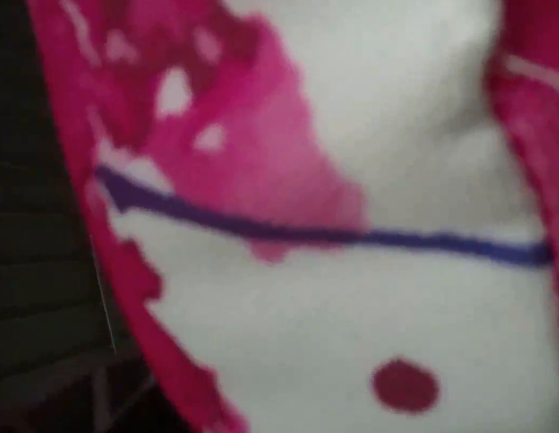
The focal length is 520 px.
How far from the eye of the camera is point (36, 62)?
25.1cm

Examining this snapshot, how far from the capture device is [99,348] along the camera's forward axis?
0.813 ft

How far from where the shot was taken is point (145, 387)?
0.281ft

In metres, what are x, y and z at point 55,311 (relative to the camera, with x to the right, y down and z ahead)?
(-0.091, 0.038, 0.228)

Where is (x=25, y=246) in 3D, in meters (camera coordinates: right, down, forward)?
(-0.100, 0.012, 0.222)

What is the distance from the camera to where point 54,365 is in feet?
0.72

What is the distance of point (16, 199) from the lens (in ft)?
0.73

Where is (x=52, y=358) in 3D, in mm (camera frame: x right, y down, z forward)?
(-89, 55, 219)

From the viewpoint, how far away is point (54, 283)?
232mm

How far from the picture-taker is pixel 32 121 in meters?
0.24

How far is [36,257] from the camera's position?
0.23 meters

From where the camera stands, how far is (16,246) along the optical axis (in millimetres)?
217
